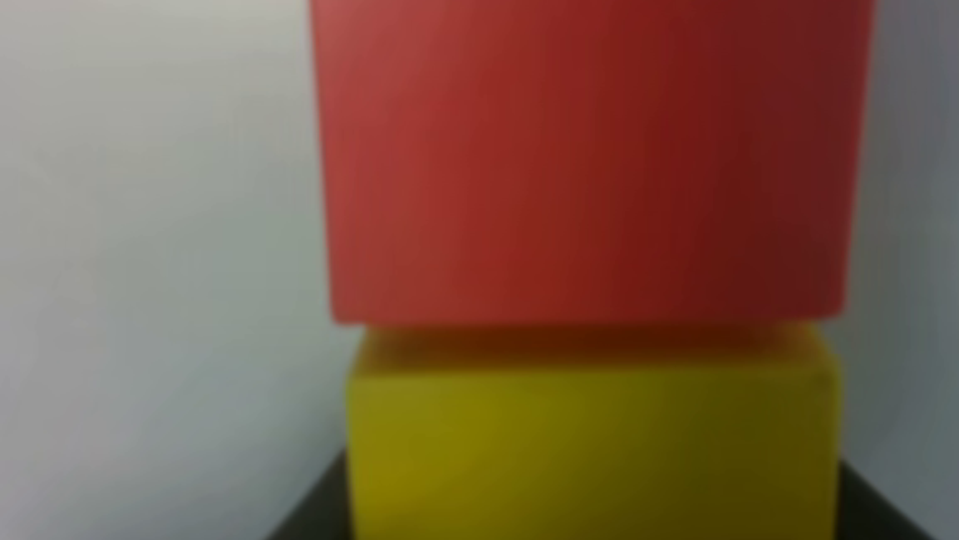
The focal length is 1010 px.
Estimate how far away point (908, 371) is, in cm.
13.6
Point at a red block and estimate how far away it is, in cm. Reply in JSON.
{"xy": [592, 30], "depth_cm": 8.2}
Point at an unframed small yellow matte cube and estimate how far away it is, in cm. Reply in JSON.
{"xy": [544, 474], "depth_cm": 9.6}
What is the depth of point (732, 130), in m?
0.085
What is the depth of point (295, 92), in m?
0.122
